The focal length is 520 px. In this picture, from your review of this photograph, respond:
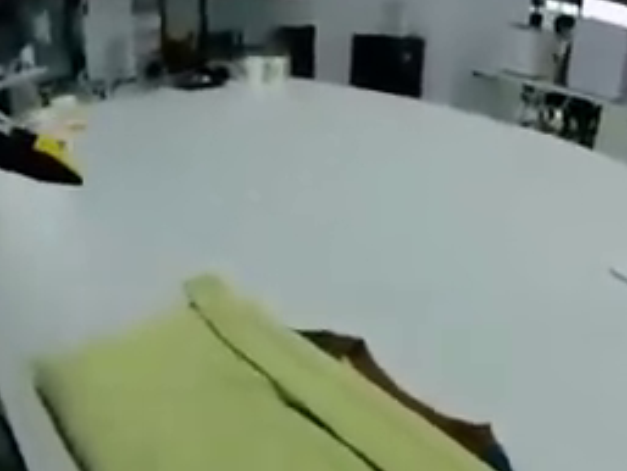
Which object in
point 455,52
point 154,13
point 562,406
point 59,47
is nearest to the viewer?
point 562,406

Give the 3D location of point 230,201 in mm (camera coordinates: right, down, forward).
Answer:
(-107, -47, 672)

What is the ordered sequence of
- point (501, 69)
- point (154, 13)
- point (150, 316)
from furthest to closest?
point (154, 13) > point (501, 69) > point (150, 316)

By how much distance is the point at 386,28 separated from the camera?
299.7cm

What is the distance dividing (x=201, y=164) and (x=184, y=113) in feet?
1.65

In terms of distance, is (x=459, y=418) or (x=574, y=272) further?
(x=574, y=272)

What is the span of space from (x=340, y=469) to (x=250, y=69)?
160.5 centimetres

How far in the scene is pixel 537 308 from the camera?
0.44 metres

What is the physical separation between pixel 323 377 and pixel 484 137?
0.85m

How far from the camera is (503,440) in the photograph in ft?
0.96

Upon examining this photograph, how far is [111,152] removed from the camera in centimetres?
96.1

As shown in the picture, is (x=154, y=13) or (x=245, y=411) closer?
(x=245, y=411)

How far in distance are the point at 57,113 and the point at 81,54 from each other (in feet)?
15.78

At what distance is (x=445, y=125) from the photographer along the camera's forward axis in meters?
1.12

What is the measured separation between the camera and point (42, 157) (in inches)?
13.20

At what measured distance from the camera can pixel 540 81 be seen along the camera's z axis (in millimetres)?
2369

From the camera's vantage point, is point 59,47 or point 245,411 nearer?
point 245,411

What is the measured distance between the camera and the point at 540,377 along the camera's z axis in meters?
0.35

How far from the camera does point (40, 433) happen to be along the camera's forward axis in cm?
29.9

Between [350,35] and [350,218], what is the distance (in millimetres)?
2927

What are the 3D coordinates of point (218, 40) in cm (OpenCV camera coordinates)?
(-111.1, -235.1, 575.4)

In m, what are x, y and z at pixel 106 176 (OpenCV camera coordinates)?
(-0.340, -0.111, 0.812)

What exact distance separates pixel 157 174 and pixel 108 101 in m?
1.04
